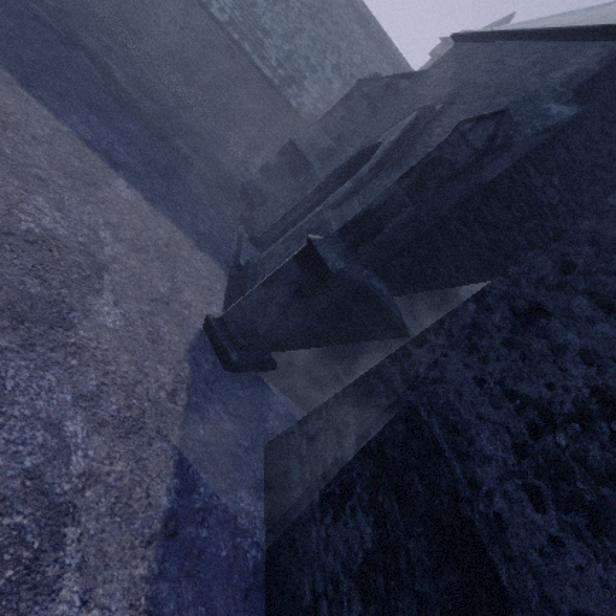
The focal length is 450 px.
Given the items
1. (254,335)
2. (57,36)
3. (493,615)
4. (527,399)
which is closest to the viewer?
(493,615)

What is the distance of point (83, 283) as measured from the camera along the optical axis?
5687 mm

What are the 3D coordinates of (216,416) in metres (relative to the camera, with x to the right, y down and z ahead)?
(-1.25, 1.42, 6.32)

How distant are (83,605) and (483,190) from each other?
6.87 metres

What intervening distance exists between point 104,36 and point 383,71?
15411mm

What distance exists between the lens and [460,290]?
798cm

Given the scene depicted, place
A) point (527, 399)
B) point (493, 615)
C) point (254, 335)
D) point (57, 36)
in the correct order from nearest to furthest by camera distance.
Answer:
point (493, 615) → point (527, 399) → point (254, 335) → point (57, 36)

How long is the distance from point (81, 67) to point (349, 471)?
10.8 metres

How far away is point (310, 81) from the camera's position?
2002 cm

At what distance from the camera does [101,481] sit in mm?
4329

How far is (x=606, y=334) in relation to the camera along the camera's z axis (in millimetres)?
4258

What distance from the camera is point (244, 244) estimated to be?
10964 mm

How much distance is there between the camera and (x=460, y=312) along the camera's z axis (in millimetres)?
5735

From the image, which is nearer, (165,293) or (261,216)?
(165,293)

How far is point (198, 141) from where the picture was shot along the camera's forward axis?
47.1ft

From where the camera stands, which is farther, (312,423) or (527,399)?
(312,423)

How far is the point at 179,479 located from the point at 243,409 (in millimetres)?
1903

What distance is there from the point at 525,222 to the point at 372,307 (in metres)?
2.83

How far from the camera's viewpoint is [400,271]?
765 centimetres

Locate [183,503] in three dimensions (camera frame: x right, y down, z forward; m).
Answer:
(-1.31, 2.00, 4.99)

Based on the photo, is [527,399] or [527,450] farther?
[527,399]

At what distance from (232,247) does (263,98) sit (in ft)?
38.1

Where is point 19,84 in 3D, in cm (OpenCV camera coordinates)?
(-507, -392, 732)
